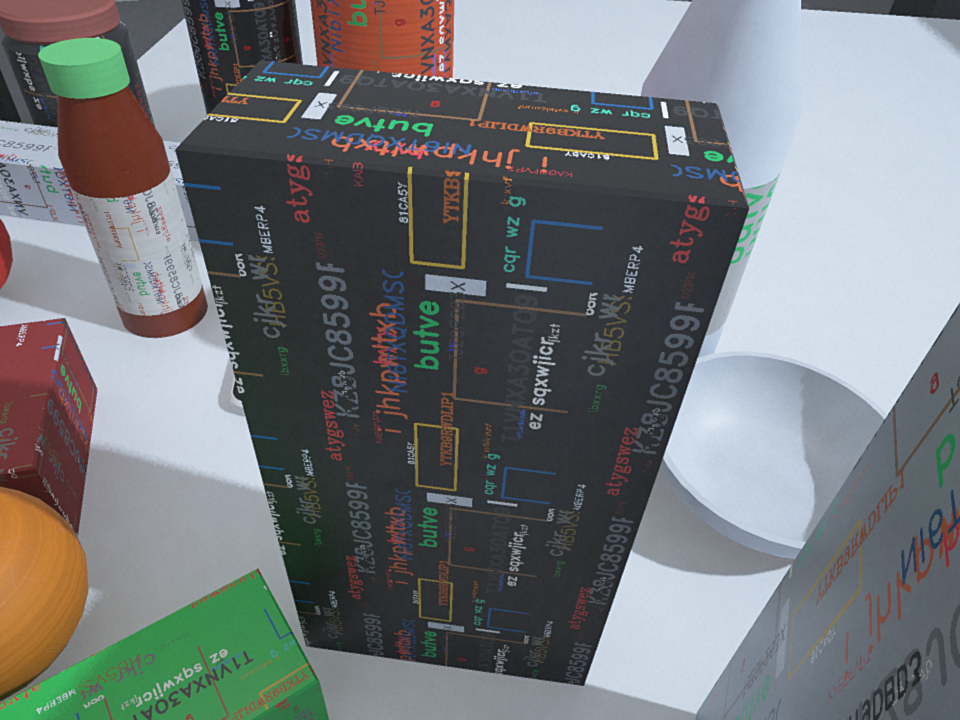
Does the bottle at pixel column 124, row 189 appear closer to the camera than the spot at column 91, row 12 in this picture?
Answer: yes
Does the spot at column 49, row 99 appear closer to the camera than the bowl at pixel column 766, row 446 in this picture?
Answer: no
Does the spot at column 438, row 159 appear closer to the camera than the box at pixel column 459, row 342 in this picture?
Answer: yes
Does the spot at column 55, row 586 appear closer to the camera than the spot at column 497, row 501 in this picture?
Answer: no
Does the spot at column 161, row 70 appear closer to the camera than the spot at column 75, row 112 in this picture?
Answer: no
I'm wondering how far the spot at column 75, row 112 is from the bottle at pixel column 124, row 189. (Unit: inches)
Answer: 1.3 in
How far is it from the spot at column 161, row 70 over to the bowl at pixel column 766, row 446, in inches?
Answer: 22.5 in
